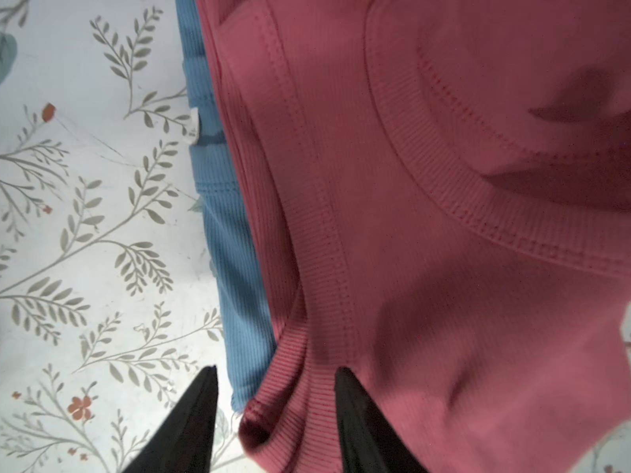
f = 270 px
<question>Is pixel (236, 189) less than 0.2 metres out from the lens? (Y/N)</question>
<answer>Y</answer>
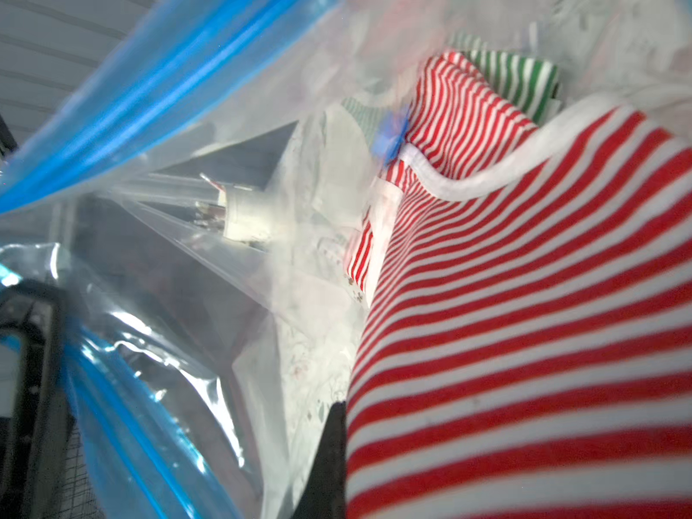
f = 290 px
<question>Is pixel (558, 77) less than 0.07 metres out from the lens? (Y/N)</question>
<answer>N</answer>
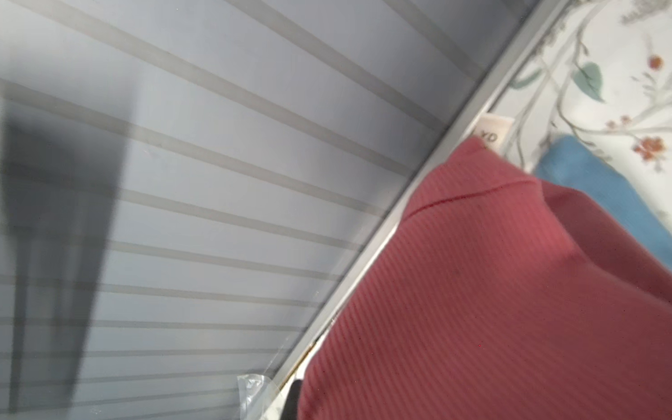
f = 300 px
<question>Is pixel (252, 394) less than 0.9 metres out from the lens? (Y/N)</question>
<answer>Y</answer>
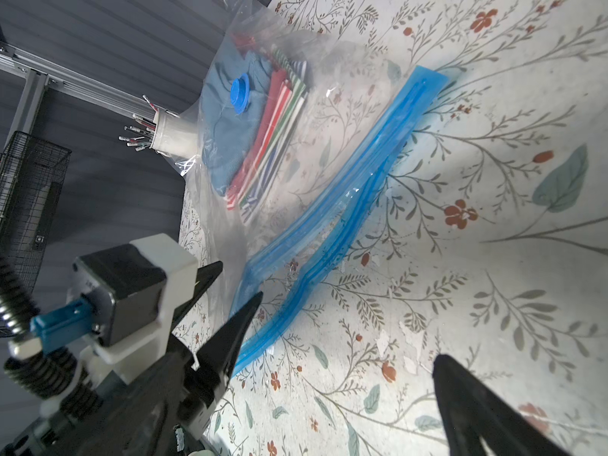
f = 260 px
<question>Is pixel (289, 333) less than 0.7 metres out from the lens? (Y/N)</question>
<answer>Y</answer>
